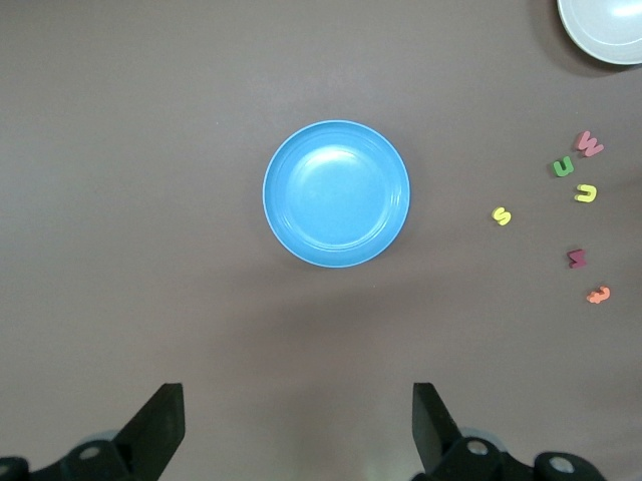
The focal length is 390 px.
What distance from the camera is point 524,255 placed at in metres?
0.56

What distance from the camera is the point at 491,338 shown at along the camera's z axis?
58.5cm

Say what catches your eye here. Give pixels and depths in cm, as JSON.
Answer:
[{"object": "blue plate", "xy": [335, 194], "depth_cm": 54.0}]

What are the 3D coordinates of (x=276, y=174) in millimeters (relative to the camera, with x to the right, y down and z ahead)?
(-64, -95, 526)

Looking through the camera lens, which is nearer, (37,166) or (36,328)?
(37,166)

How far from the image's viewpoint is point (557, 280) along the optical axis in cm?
56.7

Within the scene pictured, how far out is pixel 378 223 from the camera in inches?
21.45

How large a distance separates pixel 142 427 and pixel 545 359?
62.9cm

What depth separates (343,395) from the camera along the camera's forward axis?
1.982ft

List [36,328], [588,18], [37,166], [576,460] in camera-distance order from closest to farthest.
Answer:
[576,460] → [588,18] → [37,166] → [36,328]

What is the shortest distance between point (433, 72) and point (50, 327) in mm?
667

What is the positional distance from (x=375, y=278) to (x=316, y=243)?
0.333ft

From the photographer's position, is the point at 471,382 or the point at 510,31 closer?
the point at 510,31

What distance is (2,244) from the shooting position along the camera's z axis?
0.56 metres

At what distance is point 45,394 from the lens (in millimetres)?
606

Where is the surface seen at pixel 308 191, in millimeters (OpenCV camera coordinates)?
(-22, -73, 539)

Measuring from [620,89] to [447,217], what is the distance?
0.919ft

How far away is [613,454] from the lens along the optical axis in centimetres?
62.3
